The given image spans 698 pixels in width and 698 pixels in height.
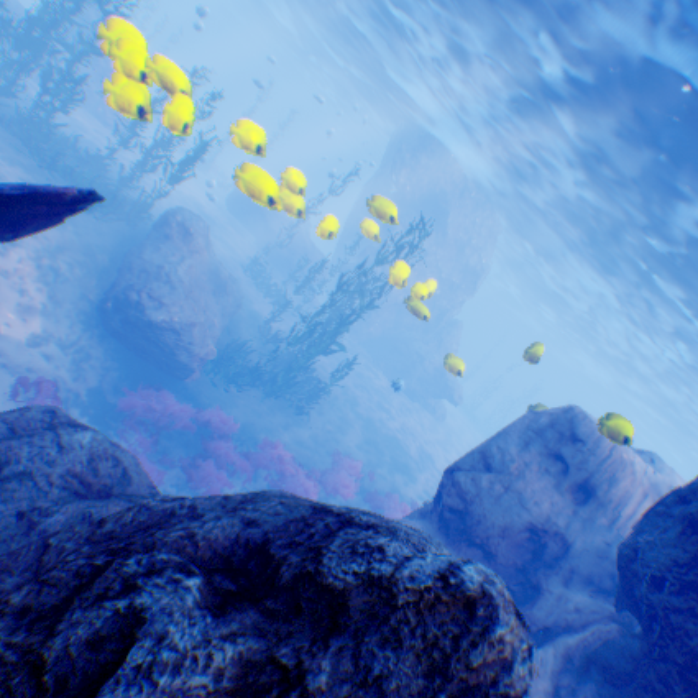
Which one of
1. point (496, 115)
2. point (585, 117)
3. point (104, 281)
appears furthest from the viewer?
point (496, 115)

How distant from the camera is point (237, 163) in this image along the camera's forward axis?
6650cm

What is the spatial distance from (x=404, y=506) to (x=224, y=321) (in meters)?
9.30

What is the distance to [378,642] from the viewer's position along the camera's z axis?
2040mm

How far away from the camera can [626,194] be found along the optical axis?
16.4 m

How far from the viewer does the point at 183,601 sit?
88.1 inches

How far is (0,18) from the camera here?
16988mm

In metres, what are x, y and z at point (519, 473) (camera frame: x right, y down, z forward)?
(3.28, 2.38, 9.61)

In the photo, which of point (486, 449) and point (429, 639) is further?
point (486, 449)

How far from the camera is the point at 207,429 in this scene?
53.5 ft

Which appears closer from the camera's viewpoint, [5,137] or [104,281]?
[104,281]

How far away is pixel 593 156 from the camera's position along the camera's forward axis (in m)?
16.3

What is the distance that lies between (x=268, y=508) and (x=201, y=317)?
47.0 feet

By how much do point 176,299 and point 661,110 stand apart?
45.1 feet

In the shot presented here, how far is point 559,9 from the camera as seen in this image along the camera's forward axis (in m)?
12.0

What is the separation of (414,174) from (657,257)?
17.8 metres

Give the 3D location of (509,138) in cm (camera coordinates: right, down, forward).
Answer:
(685, -884, 2149)

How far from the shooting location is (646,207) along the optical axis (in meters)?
15.9

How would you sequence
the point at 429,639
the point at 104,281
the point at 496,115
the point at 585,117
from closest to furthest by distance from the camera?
the point at 429,639, the point at 585,117, the point at 104,281, the point at 496,115

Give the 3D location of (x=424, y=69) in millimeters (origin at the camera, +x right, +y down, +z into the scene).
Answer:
(3572, -12731, 23866)

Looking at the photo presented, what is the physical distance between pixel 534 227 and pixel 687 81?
19604 millimetres

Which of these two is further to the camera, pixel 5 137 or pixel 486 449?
pixel 5 137

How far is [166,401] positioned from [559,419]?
1078 cm
